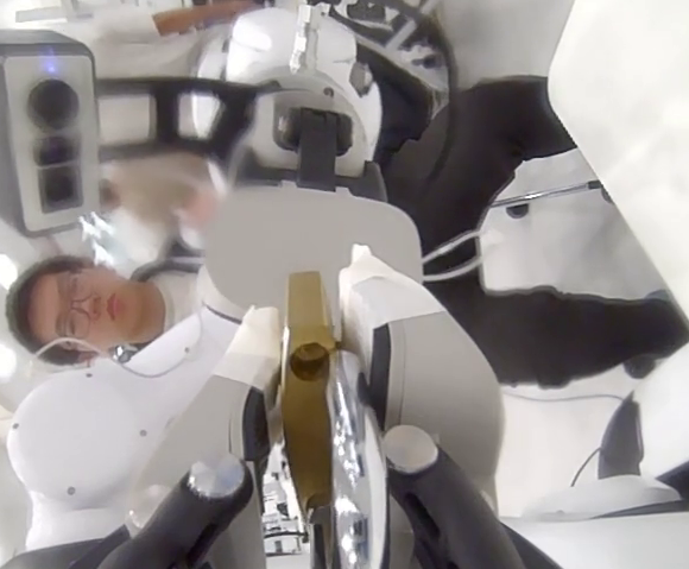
**Question:** which of the spot at [291, 423] and the spot at [600, 400] does the camera see from farther away
**Answer:** spot at [600, 400]

**Question:** Tell me the distance between the camera and the spot at [678, 45]. In inches, please. Number only.
**Answer:** 14.9

**Question:** I need to know if the spot at [538, 358] is closer than 90 inches to the camera.
**Answer:** yep

**Question:** depth of the spot at [296, 317]
In inches, please. Number only.
**Answer:** 4.3

**Question:** distance from camera to the spot at [541, 175], in inches? Number only.
**Answer:** 56.0

**Question:** From this vantage point, how far off is the spot at [649, 96], in inches? Number only.
**Answer:** 16.2

